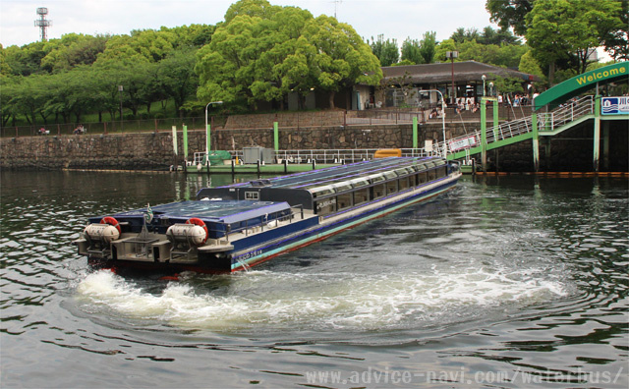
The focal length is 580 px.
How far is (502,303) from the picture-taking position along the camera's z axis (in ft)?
41.0

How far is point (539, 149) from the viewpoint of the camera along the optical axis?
138 ft

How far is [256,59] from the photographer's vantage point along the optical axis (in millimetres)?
60344

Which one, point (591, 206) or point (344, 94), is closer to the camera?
point (591, 206)

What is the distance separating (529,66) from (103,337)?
76.3 metres

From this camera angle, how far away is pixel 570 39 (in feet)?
172

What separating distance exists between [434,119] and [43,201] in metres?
31.3

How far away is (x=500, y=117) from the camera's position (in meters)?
47.6

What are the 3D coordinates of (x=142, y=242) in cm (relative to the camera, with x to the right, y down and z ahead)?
(-439, 121, 1485)

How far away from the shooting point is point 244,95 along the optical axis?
204ft

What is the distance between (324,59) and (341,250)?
135 ft

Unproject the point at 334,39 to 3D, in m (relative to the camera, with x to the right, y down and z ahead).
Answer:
(1.98, -15.19, 57.19)

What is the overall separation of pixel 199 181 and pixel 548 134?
82.9 feet

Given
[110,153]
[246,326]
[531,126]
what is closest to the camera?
[246,326]

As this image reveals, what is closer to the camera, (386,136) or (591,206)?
(591,206)

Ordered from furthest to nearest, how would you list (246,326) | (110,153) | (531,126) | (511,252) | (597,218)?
1. (110,153)
2. (531,126)
3. (597,218)
4. (511,252)
5. (246,326)

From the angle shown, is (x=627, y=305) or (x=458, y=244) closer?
(x=627, y=305)

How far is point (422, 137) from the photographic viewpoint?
47.1 meters

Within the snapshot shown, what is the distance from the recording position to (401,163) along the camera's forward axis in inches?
1172

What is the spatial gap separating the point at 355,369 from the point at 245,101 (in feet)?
190

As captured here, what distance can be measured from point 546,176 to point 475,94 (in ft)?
91.2

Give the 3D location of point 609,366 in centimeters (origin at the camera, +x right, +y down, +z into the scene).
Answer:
(483, 282, 953)

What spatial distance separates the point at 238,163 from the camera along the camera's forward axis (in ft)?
165
